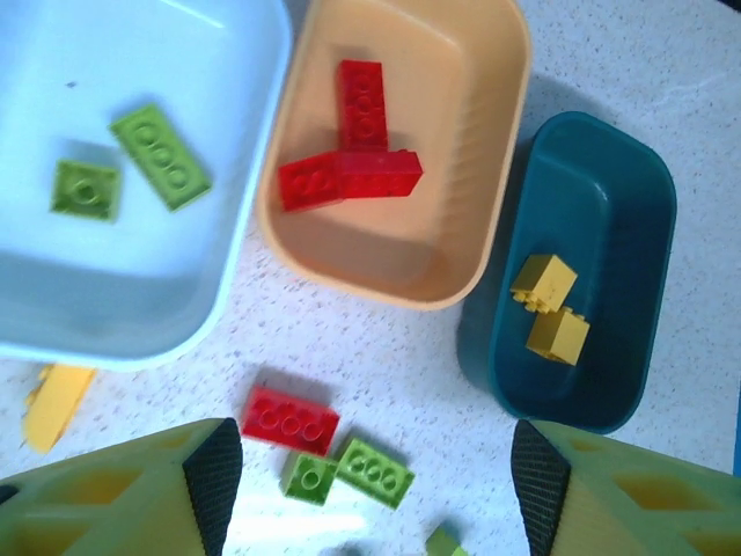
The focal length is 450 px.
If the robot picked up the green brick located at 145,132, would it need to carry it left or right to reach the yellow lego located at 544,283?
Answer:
right
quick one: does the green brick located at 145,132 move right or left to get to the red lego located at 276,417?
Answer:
right
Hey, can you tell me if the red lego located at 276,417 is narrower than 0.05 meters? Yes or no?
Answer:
yes
